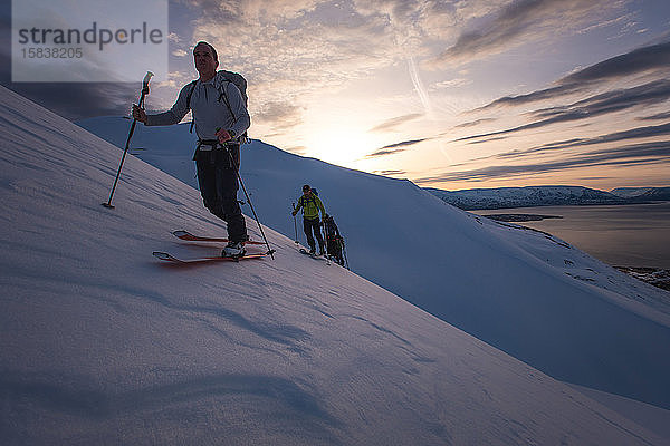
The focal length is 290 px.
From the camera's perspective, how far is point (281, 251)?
5.37 metres

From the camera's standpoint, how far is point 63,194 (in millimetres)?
2928

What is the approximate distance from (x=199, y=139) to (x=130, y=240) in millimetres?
1419

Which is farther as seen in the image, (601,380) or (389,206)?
(389,206)

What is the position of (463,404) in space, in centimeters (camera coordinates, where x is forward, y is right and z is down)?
(217, 96, 135)

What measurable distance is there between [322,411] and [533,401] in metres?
2.66

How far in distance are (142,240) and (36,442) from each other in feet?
7.51

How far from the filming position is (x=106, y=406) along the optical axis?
3.49 feet

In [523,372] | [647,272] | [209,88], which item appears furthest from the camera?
[647,272]

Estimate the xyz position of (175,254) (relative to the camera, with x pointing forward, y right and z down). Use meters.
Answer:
(2.86, -1.56, 0.31)

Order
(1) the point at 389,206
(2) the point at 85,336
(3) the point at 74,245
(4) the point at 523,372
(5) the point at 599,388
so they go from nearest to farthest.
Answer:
(2) the point at 85,336
(3) the point at 74,245
(4) the point at 523,372
(5) the point at 599,388
(1) the point at 389,206

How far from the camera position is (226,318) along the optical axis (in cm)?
202

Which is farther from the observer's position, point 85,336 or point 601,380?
point 601,380

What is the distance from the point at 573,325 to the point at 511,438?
1351 cm

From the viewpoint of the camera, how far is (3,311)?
1.28m

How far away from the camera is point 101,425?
100cm

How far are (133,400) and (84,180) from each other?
3687mm

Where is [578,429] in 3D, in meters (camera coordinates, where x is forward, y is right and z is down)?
(2.77, 2.31, 1.96)

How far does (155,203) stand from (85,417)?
4.15 m

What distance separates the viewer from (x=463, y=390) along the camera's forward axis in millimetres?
2395

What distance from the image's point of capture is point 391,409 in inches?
68.3

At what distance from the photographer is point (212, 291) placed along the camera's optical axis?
236cm

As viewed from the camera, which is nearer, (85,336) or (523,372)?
(85,336)
